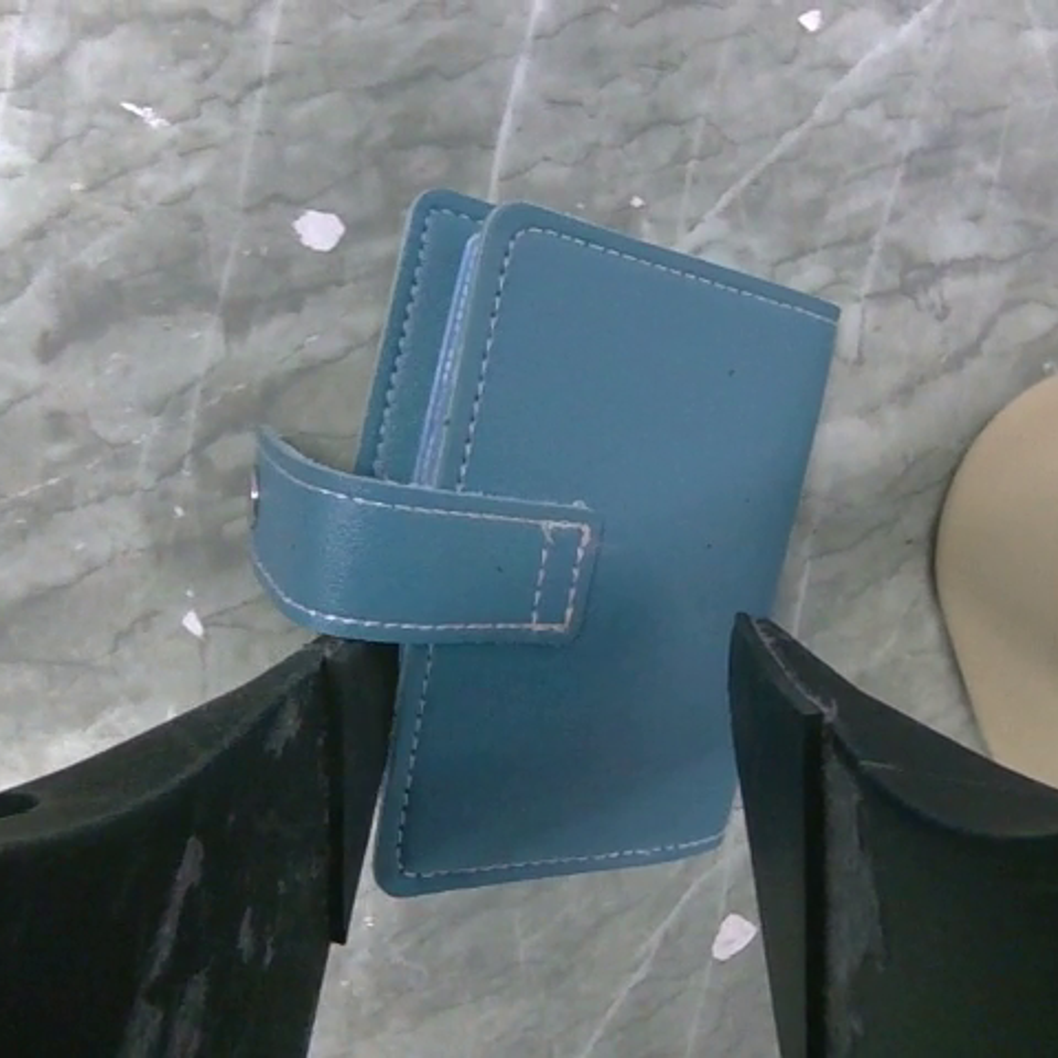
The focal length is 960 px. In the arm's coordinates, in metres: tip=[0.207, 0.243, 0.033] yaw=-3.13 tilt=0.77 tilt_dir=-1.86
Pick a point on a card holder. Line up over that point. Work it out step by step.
Card holder: at (545, 538)
Spot straight below the gripper: (562, 644)
Error right in the image ≈ -0.003 m
Error up in the image ≈ 0.017 m
Image right, in the arm's axes = (cos(yaw), sin(yaw)) = (cos(-3.13), sin(-3.13)) = (-1.000, -0.012)
Image up, in the arm's axes = (-sin(yaw), cos(yaw)) = (0.012, -1.000)
Move = error right * image right + error up * image up = -0.003 * (-1.000, -0.012) + 0.017 * (0.012, -1.000) = (0.003, -0.017) m
Target = tip + move = (0.207, 0.243) + (0.003, -0.017) = (0.210, 0.226) m
Length of the move = sqrt(0.003^2 + (-0.017)^2) = 0.017 m
Lined up to begin with (within 0.02 m)? 0.017 < 0.02, so yes
